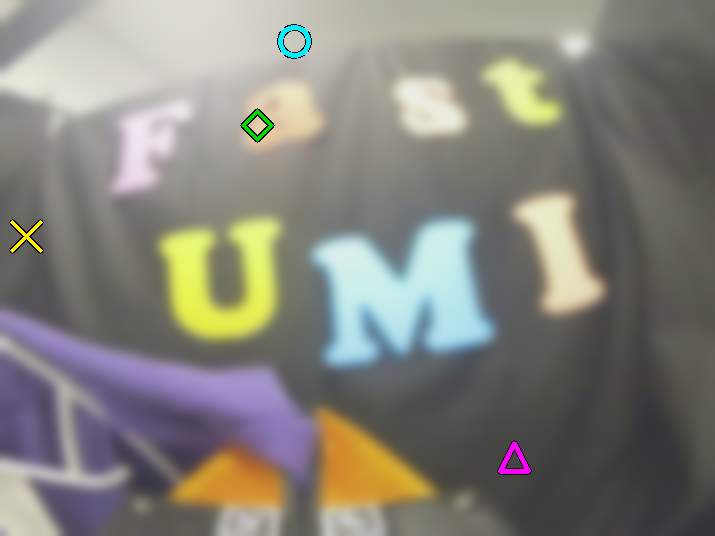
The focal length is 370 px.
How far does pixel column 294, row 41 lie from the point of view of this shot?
246.5 cm
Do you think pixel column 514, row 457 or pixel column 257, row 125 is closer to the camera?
pixel column 514, row 457
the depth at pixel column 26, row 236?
82.4 cm
